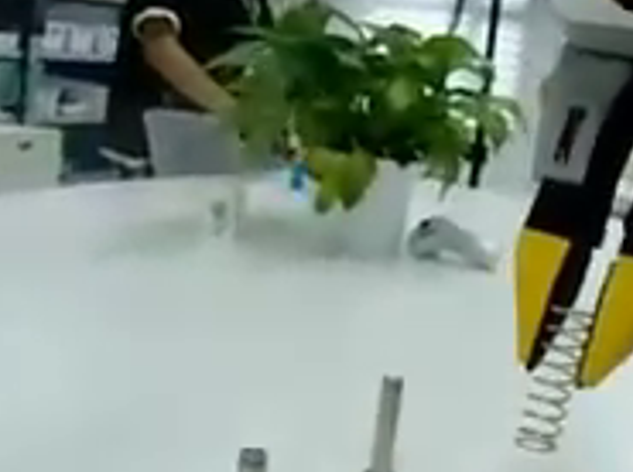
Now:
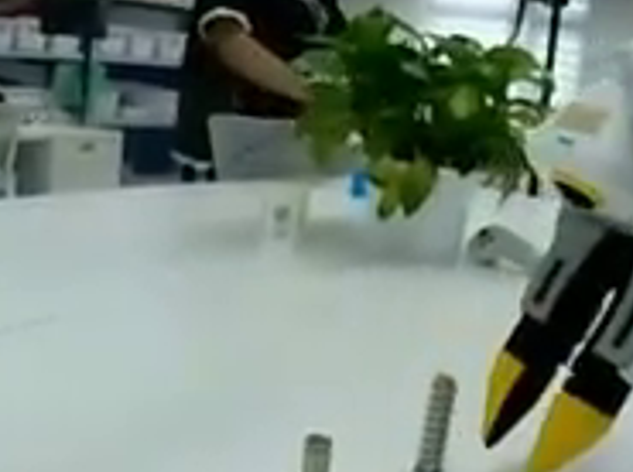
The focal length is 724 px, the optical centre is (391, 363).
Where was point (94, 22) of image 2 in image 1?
[32, 18]
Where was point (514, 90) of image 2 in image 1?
[454, 80]
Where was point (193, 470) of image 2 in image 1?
out of view
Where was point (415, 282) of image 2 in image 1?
[357, 278]
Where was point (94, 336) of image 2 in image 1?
[28, 343]
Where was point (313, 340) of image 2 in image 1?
[252, 341]
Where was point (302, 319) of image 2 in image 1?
[241, 319]
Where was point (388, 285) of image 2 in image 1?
[328, 281]
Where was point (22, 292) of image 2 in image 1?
out of view
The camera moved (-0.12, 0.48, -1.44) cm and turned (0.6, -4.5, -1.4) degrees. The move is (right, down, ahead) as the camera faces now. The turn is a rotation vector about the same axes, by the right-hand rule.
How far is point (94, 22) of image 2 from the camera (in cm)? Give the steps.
Same point in image 1: (32, 18)
Lens distortion: too large to triangulate
Estimated depth ≈ 357.4 cm
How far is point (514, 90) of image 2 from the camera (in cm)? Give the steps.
Same point in image 1: (454, 80)
Lens distortion: too large to triangulate
Estimated depth ≈ 88.8 cm
